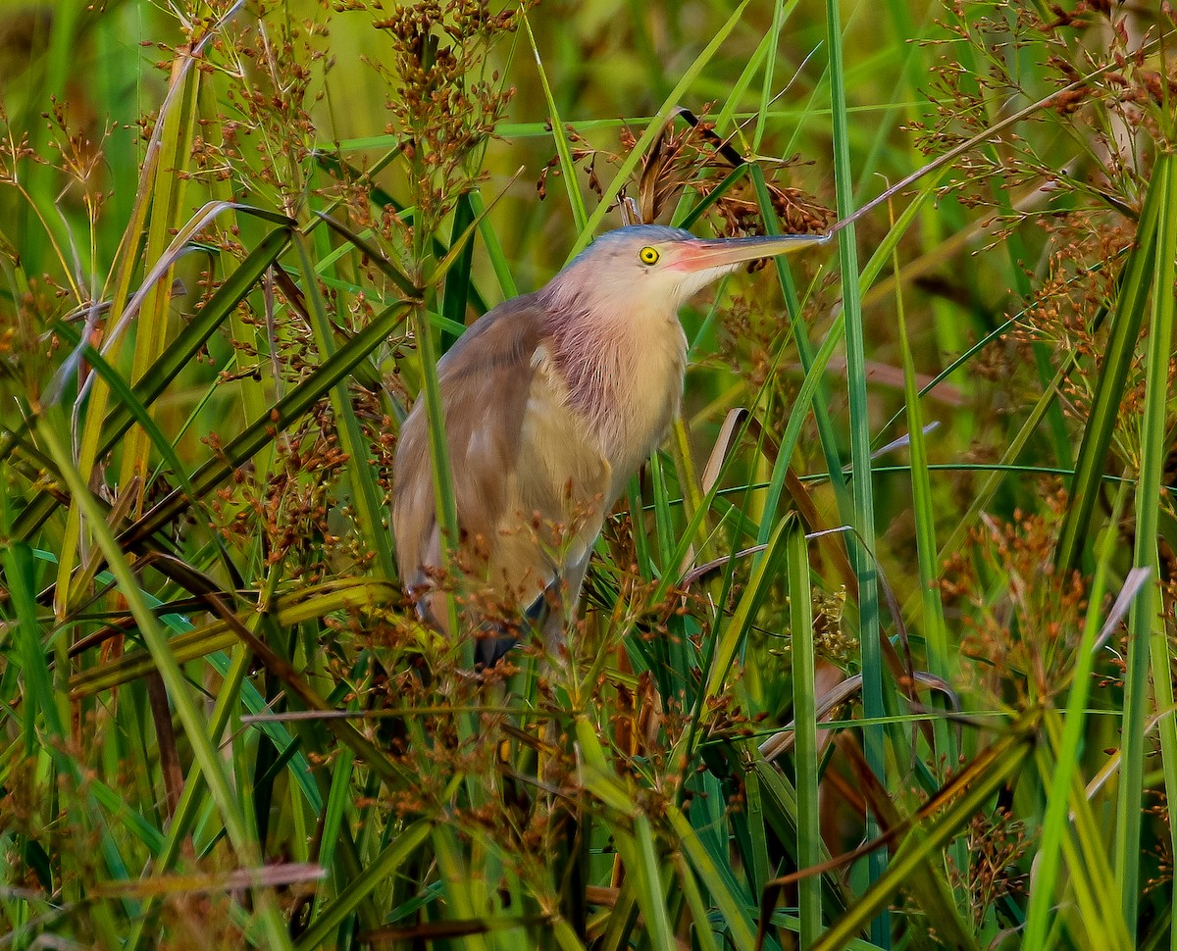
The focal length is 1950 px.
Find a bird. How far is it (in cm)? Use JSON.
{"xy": [551, 429], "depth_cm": 69.5}
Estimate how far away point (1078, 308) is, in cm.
53.9
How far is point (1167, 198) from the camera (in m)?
0.483
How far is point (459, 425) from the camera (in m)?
0.675
